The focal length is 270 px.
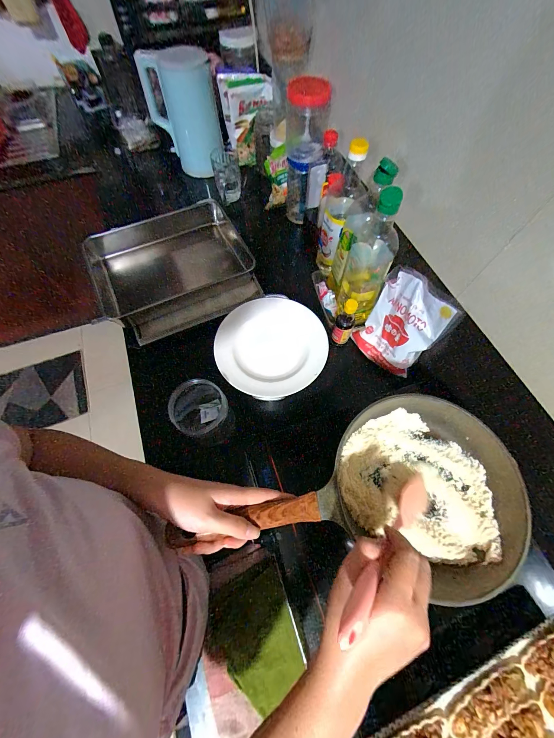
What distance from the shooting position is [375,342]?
23.52 inches

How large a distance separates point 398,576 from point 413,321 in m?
0.42

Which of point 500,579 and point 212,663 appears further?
point 212,663

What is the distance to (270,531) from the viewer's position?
0.47 m

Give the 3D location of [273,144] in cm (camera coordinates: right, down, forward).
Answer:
(-1.0, -64.8, 77.8)

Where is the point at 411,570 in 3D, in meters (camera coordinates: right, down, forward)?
(0.114, 0.172, 0.230)

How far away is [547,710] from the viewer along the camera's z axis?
0.983ft

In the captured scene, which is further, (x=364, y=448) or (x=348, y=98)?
(x=348, y=98)

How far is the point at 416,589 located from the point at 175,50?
4.090ft

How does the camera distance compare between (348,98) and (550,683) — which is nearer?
(550,683)

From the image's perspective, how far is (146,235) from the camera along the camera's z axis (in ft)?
2.40

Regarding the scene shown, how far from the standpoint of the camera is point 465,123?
361 millimetres

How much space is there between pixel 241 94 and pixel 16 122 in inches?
41.76

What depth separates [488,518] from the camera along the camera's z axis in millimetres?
369

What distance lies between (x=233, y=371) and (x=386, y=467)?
30.3 centimetres

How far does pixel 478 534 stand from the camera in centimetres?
36.4

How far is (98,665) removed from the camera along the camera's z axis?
0.17 m

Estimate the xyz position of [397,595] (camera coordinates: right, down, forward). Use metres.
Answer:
(0.098, 0.185, 0.220)

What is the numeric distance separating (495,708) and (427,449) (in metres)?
0.27

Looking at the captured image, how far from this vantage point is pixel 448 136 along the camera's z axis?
385 mm

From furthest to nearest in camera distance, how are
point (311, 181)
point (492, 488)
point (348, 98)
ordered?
point (311, 181) > point (348, 98) > point (492, 488)

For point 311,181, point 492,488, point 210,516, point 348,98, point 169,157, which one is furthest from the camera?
point 169,157

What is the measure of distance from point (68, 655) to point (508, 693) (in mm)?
441
